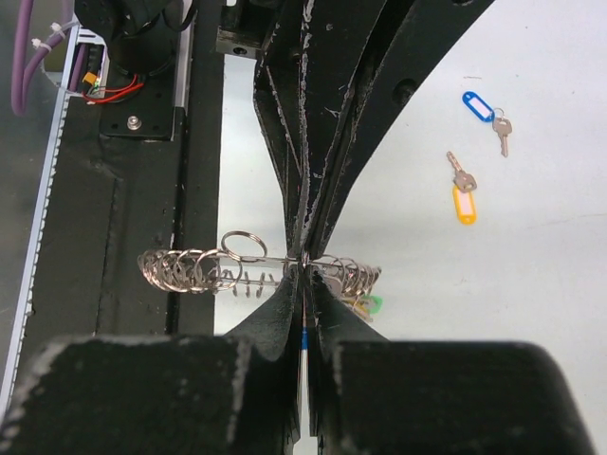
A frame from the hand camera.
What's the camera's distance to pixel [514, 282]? 398 millimeters.
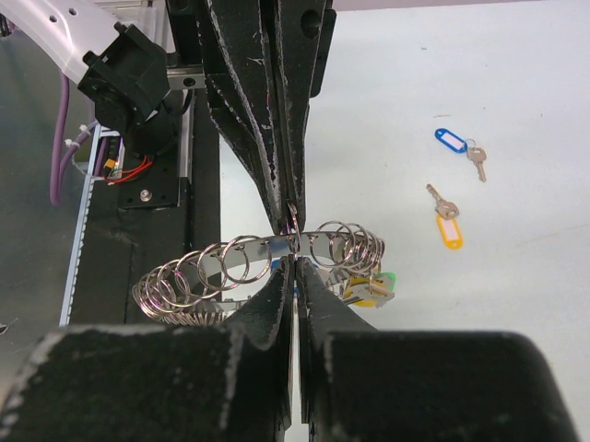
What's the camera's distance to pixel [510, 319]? 387 millimeters.
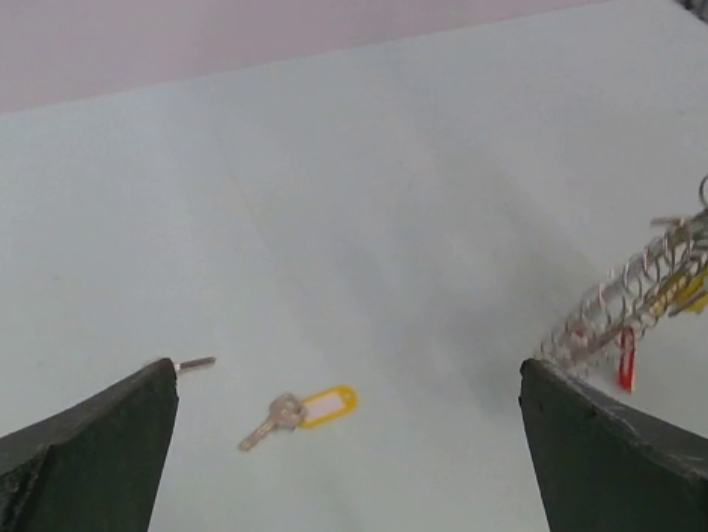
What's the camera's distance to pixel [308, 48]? 694 millimeters.
